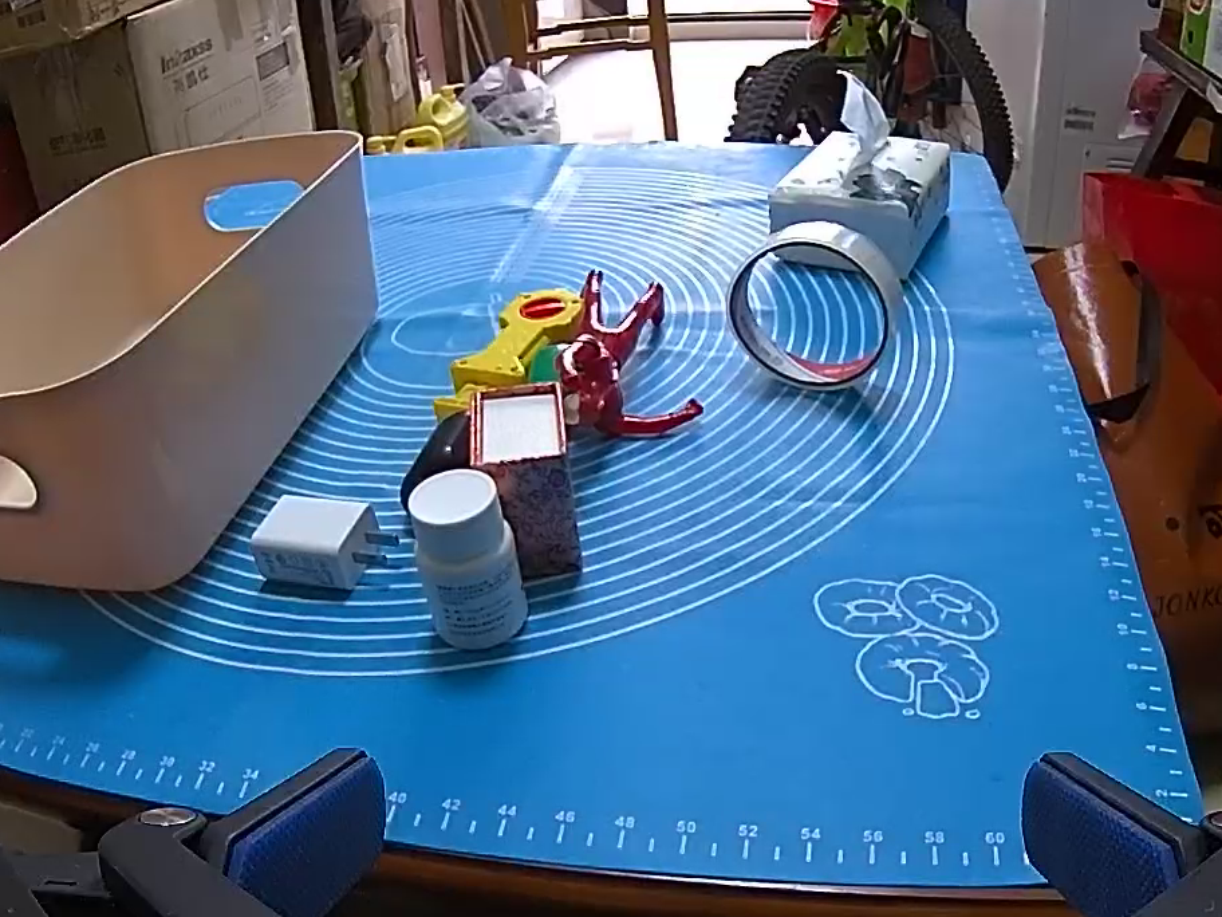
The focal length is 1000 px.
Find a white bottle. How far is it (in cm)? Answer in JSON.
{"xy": [466, 547], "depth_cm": 34.0}
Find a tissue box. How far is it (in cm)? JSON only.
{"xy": [891, 196], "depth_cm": 57.0}
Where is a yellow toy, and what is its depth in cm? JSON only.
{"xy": [540, 317], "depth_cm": 52.7}
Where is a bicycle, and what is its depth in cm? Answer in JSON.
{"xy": [883, 20], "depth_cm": 114.7}
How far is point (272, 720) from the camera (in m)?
0.343
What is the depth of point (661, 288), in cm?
54.9
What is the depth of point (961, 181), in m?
0.729
